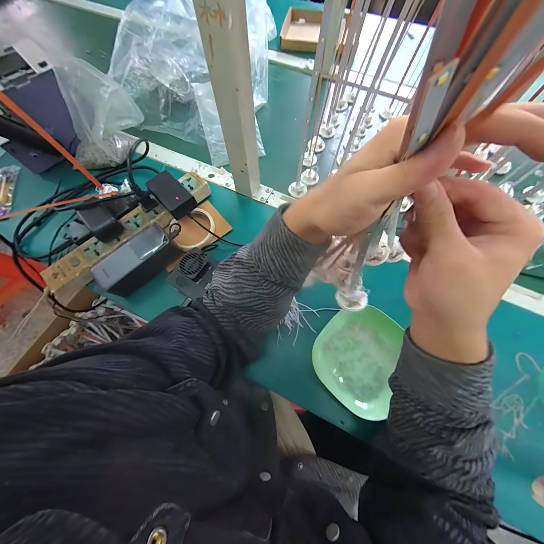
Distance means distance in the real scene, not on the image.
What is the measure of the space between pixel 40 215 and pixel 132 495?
57.0 cm

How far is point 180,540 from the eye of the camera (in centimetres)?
13.2

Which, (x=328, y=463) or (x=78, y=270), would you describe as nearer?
(x=78, y=270)

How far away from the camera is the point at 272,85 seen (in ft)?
2.416

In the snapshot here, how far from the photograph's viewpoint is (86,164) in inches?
20.57

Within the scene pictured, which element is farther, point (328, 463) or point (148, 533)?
point (328, 463)

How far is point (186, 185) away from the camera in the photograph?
1.523 ft

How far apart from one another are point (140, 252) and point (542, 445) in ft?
2.141

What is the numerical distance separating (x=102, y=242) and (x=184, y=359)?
0.315 metres

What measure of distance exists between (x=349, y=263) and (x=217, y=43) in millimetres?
297

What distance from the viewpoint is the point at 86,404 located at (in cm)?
16.3

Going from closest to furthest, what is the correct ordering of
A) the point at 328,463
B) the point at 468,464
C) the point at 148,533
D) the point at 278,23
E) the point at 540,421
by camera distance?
1. the point at 148,533
2. the point at 468,464
3. the point at 540,421
4. the point at 328,463
5. the point at 278,23

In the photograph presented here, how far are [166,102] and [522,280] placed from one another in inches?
34.93

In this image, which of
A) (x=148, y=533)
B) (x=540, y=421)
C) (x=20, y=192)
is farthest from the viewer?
(x=20, y=192)

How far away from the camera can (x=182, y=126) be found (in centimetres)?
58.0

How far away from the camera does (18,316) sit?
3.970 feet

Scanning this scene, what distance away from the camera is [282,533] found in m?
0.202

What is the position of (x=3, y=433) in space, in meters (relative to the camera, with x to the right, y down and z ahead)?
(-0.153, 0.092, 0.135)

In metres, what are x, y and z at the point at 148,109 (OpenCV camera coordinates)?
(-0.298, -0.392, 0.572)

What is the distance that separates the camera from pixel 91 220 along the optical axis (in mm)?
423

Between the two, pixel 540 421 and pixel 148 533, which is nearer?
pixel 148 533

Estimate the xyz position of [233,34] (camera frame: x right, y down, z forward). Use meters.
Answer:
(-0.042, -0.254, 0.254)

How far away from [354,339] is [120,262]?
398 mm
